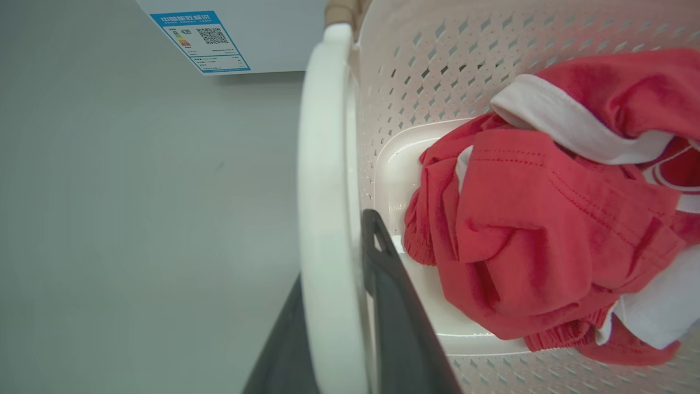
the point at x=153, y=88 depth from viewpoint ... 312 millimeters
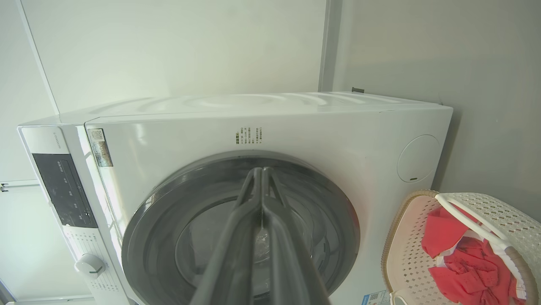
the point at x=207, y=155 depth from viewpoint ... 383 millimeters
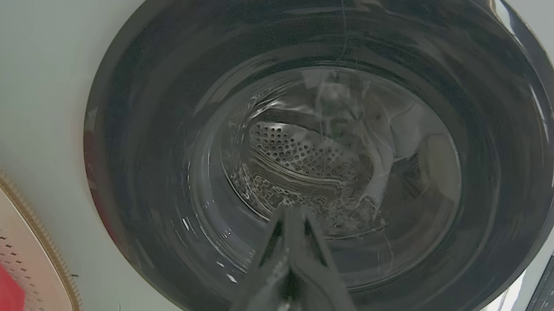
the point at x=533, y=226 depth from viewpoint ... 318 millimeters
